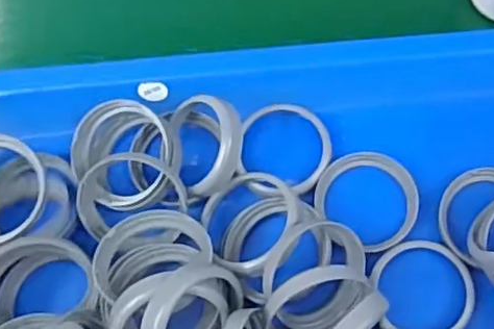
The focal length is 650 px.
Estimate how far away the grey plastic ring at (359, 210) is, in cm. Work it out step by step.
Endpoints: (331, 162), (410, 233)
Actual span ≈ 6.2 cm
Apparent span = √((410 - 331)² + (233 - 162)²) = 106 px
Distance from the camera = focal length · actual span / apparent span = 650 · 6.2 / 106 = 38.0 cm
